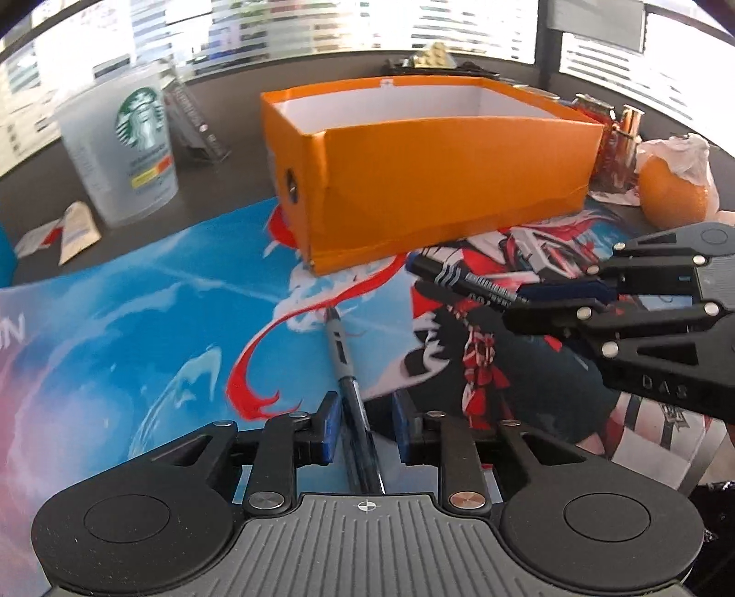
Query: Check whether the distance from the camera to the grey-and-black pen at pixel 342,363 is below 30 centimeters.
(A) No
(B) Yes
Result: (B)
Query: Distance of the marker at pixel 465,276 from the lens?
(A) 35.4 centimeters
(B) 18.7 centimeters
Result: (B)
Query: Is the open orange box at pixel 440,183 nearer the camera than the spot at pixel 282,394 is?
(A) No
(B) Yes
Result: (A)
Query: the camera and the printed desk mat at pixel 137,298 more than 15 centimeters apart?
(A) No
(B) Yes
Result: (B)
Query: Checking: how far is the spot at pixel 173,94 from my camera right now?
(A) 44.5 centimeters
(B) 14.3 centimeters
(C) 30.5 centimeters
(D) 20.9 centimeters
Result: (C)
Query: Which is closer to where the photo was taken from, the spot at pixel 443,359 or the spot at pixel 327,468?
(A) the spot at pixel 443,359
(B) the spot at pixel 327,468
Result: (B)
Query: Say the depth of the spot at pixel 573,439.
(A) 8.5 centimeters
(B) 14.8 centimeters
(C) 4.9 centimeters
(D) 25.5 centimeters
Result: (B)
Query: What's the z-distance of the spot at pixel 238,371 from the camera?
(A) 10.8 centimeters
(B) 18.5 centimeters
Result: (B)
